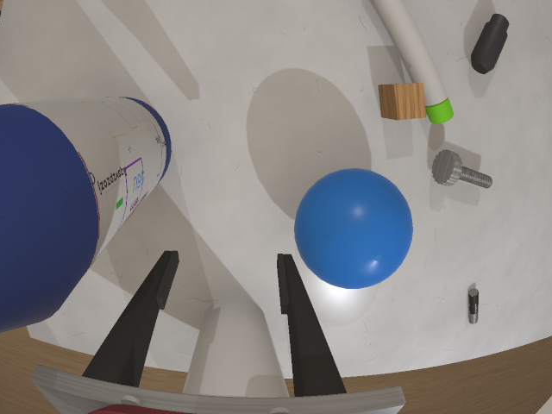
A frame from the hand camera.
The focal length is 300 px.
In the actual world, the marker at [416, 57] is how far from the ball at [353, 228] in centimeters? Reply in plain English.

~11.2cm

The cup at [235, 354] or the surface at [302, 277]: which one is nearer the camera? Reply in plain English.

The cup at [235, 354], it seems.

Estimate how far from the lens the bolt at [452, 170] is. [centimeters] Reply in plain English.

Roughly 17.3cm from the viewpoint.

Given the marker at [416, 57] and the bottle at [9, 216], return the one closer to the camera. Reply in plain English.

The bottle.

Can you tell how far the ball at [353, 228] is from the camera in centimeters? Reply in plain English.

It's about 13.3cm away.

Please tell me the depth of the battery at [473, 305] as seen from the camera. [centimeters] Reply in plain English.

It's about 24.2cm away.

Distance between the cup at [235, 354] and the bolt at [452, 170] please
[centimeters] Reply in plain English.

My estimate is 17.3cm.

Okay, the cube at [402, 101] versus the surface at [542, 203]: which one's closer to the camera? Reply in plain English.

Going with the cube at [402, 101].

